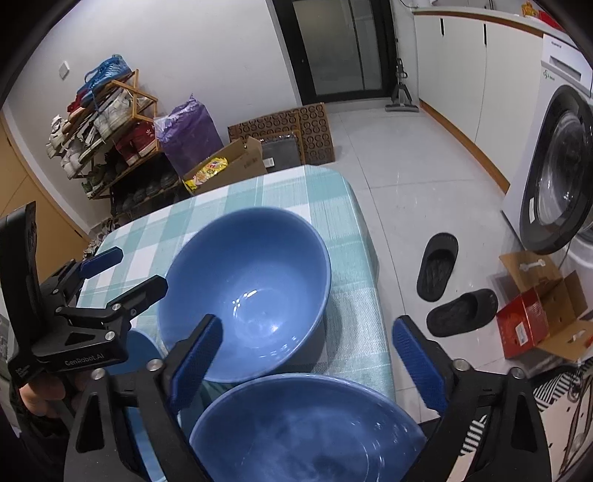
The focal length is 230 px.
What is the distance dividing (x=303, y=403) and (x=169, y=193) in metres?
1.288

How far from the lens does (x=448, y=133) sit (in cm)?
113.8

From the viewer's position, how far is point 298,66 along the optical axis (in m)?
1.197

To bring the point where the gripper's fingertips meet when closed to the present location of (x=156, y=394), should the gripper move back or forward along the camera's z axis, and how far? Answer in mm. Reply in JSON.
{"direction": "back", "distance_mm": 78}

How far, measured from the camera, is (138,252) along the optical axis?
383 millimetres

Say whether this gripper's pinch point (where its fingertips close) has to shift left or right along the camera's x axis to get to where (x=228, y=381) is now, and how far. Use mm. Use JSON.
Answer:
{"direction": "left", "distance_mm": 55}

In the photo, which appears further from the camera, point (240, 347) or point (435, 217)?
point (435, 217)

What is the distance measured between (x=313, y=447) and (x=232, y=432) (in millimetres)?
73

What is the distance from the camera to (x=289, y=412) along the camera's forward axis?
15.6cm

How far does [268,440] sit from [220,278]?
186 mm

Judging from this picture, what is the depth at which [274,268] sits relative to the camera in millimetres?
258

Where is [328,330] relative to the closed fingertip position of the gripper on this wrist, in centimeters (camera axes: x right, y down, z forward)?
(2.1, 4.1, 9.8)

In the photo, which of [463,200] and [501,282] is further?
[463,200]

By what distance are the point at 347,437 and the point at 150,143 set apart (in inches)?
46.44

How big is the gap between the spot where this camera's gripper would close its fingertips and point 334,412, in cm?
9.2

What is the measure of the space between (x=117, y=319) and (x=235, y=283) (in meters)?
0.164

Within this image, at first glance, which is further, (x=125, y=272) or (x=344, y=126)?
(x=344, y=126)

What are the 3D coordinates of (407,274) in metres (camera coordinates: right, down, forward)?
(0.336, 0.059, 0.714)

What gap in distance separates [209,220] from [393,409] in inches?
14.91

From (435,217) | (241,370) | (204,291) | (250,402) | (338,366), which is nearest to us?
(250,402)

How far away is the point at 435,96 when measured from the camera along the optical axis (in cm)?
109.9

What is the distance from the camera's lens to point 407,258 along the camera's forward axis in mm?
744

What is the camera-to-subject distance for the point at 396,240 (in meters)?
0.794

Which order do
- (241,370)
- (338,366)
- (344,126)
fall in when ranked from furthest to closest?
(344,126) → (338,366) → (241,370)

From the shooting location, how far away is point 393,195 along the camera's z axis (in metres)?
0.918

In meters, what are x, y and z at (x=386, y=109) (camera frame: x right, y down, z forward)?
(0.608, -1.124, 1.400)

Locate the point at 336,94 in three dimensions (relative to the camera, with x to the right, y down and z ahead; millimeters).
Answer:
(223, -1239, 1409)
